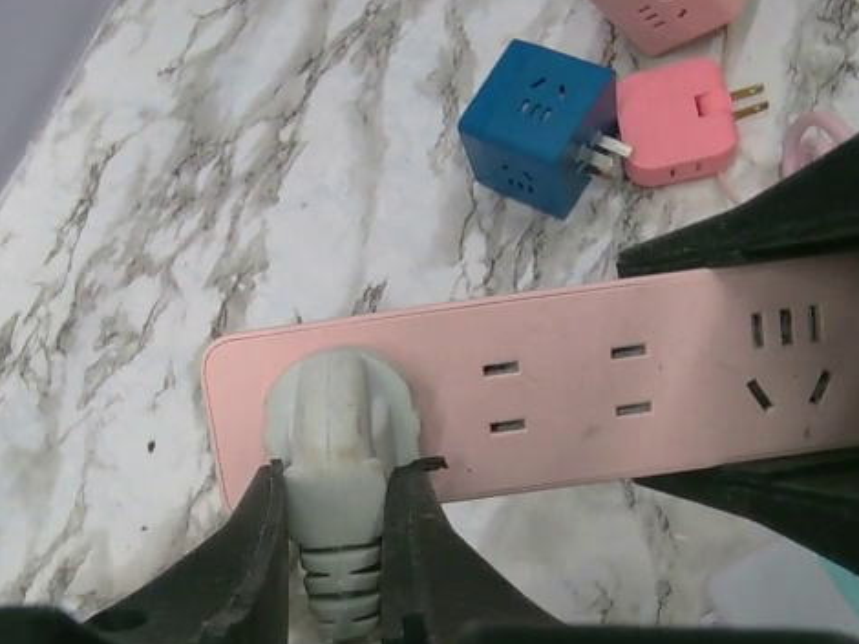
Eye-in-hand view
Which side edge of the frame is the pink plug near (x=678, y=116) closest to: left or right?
Right

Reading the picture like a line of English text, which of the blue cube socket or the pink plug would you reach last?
The pink plug

